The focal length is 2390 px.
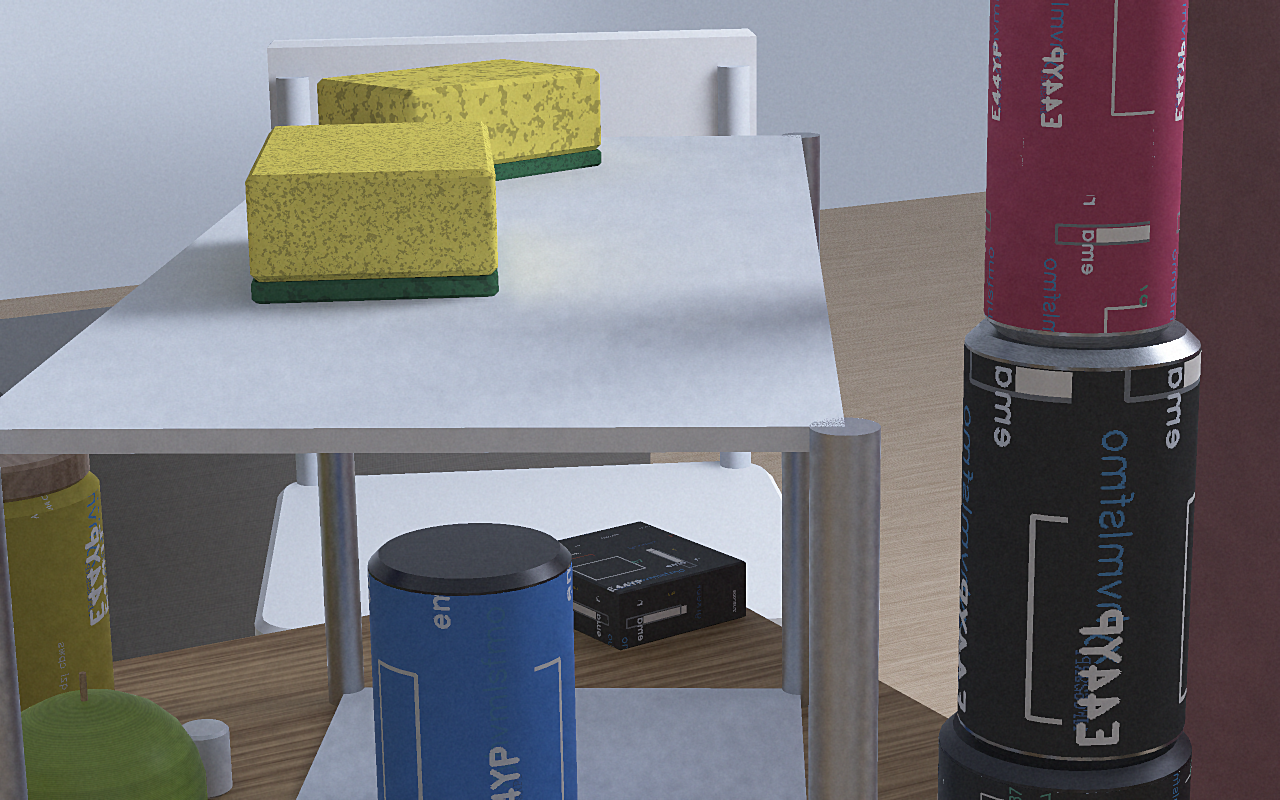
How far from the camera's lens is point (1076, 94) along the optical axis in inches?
24.87

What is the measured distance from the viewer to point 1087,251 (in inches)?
25.25

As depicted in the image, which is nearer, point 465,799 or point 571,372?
point 571,372

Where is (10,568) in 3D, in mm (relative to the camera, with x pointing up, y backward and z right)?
(-68, -965, -254)

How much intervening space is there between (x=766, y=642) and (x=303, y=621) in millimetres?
734

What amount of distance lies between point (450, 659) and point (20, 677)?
0.766ft

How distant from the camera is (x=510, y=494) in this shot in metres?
2.083

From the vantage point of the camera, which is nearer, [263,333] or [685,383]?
[685,383]

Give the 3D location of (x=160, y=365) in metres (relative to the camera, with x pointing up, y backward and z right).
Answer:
(0.009, -0.591, -0.119)

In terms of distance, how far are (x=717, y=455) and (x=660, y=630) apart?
2.806 m

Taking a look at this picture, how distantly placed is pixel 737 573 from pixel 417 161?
0.492 m

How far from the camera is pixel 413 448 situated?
0.530 metres

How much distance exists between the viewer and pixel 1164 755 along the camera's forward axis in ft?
2.258

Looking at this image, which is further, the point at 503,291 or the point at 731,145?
the point at 731,145

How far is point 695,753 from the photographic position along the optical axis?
963 millimetres

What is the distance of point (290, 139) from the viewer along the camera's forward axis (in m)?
0.721

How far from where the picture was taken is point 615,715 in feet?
3.293
